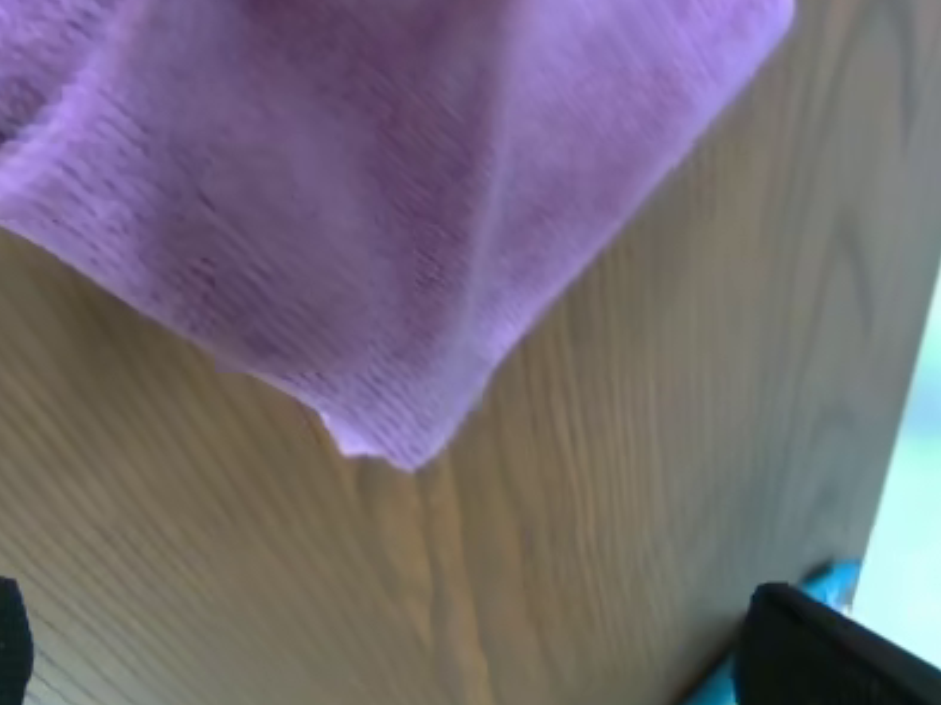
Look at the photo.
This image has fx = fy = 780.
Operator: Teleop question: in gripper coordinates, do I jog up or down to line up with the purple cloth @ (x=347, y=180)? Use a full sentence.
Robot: In the gripper's own frame, the vertical direction toward the purple cloth @ (x=347, y=180) is up.
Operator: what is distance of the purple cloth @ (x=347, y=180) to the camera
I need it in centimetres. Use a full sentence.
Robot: In camera coordinates, the purple cloth @ (x=347, y=180) has a depth of 15.7 centimetres.
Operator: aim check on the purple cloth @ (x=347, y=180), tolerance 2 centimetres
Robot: no
